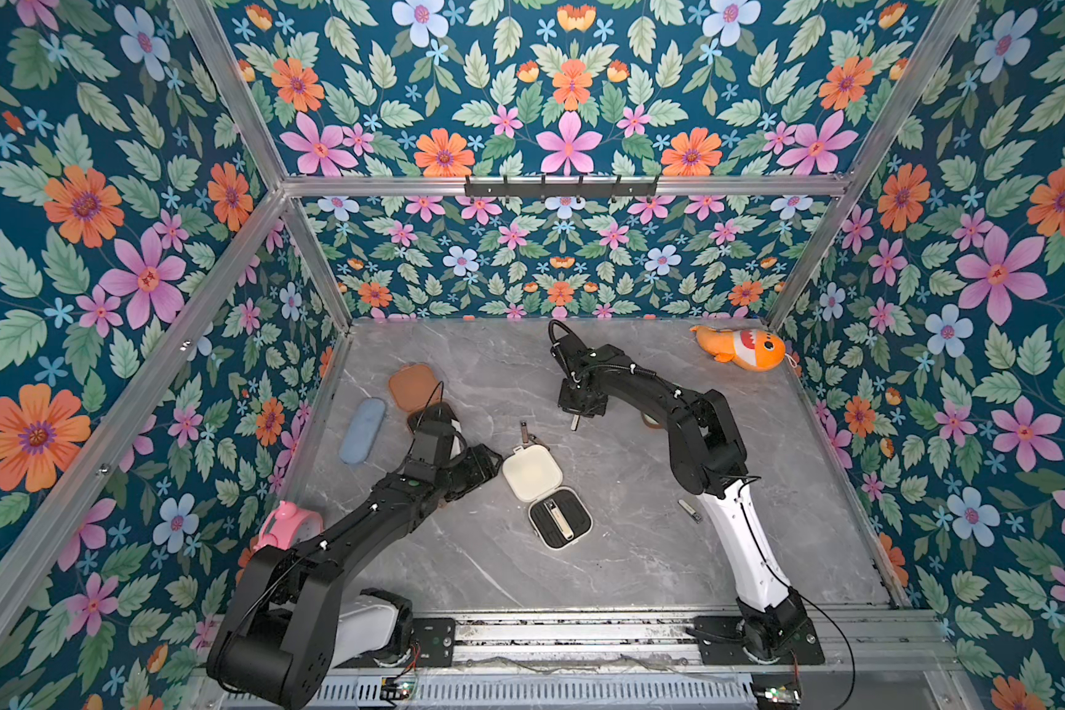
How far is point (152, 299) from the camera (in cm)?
66.4
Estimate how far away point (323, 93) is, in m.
0.821
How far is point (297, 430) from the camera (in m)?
1.060
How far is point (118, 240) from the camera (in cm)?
60.8
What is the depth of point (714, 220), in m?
1.037
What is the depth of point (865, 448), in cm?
94.9
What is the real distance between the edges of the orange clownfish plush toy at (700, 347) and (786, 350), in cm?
19.0
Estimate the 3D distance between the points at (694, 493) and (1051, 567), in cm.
47.4
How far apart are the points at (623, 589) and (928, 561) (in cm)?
53.9
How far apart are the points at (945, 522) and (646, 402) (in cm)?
57.9
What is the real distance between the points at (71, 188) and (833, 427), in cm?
139.7
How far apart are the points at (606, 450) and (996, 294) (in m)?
0.686
